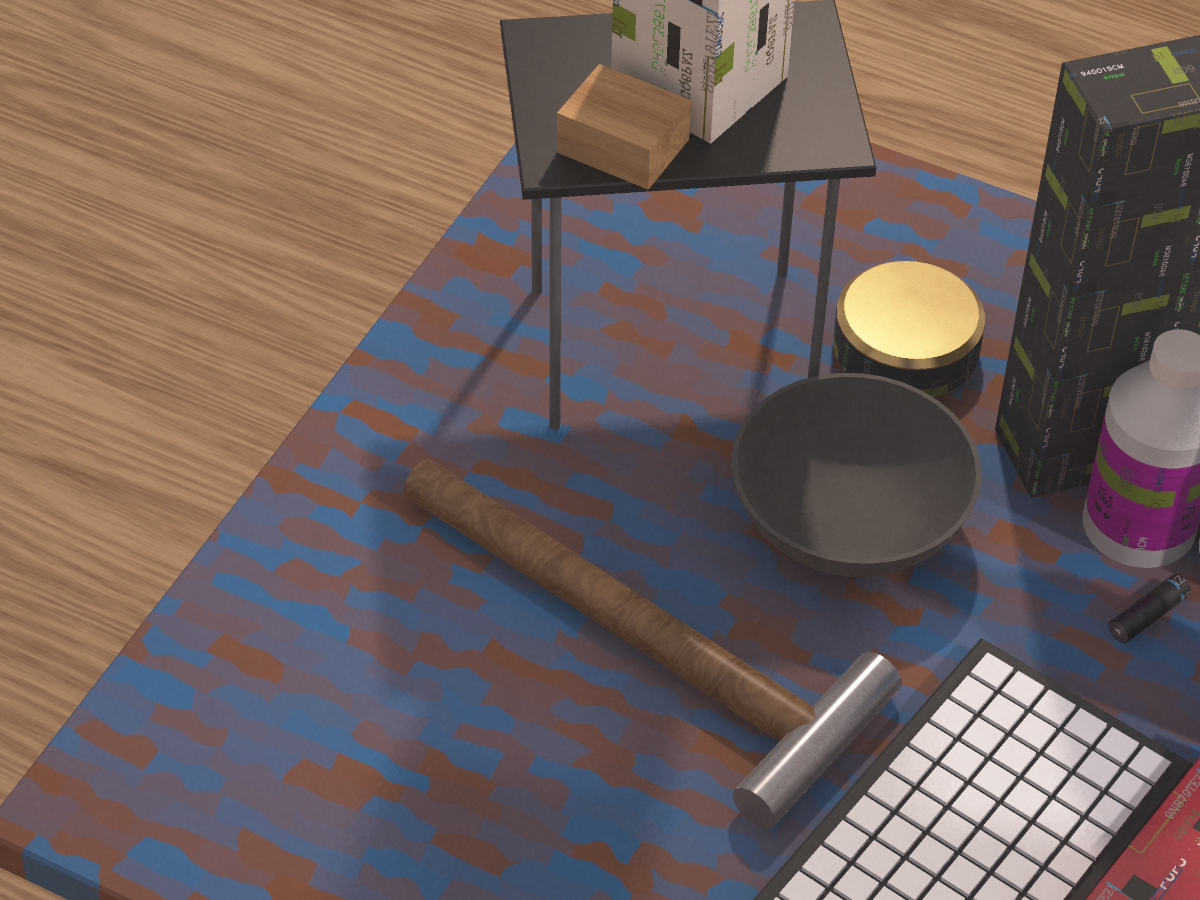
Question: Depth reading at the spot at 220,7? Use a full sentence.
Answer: The camera's distance to the spot at 220,7 comes out to 2.75 meters.

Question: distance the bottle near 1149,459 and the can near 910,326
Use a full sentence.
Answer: The straight-line distance between the bottle near 1149,459 and the can near 910,326 is 0.19 meters.

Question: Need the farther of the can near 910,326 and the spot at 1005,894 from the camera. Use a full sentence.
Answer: Looking at the can near 910,326 and the spot at 1005,894, the one further back is the can near 910,326.

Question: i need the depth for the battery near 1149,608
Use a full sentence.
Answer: The distance from the camera to the battery near 1149,608 is 1.51 meters.

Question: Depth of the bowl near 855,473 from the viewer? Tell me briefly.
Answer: The depth at the bowl near 855,473 is 1.58 meters.

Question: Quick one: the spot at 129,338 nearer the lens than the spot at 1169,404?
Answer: No

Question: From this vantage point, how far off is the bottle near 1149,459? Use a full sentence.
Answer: Seen from the camera, the bottle near 1149,459 lies at a depth of 1.48 meters.

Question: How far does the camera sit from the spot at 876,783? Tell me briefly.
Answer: The spot at 876,783 sits 1.43 meters from the camera.

